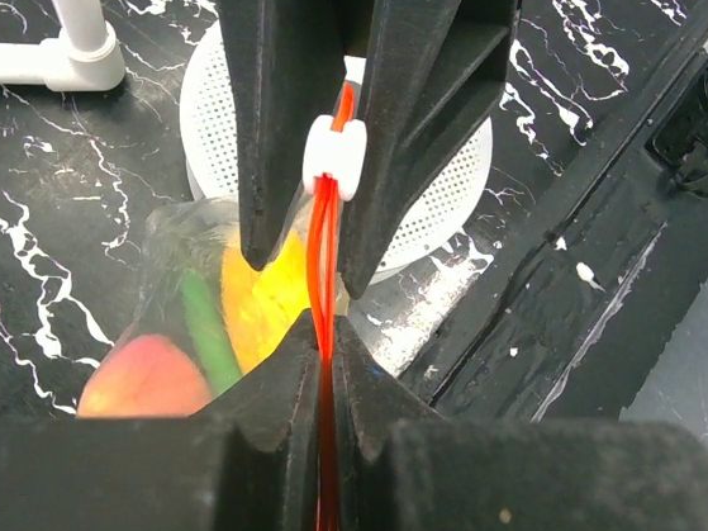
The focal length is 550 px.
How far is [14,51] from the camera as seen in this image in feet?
1.114

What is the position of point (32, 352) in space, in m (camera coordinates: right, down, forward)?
(-0.200, 0.054, 0.331)

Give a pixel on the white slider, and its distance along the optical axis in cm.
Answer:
[335, 157], 11.5 cm

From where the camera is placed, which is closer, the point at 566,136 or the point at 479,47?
the point at 479,47

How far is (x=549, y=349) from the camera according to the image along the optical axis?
416 millimetres

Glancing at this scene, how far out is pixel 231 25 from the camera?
0.123 metres

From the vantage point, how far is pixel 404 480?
32 mm

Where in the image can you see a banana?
(269, 302)

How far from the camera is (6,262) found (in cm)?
33.8

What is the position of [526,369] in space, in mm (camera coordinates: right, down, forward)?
(126, 76, 408)

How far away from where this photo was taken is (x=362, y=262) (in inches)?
5.29

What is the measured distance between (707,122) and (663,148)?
5.0 cm

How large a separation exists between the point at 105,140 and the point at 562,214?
1.149ft

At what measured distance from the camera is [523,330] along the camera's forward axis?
41.5 cm

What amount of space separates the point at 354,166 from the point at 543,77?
1.343 feet

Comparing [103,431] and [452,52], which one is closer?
[103,431]

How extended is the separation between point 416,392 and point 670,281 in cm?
23.5

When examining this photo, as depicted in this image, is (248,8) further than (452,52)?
No

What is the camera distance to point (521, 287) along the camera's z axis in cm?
42.3
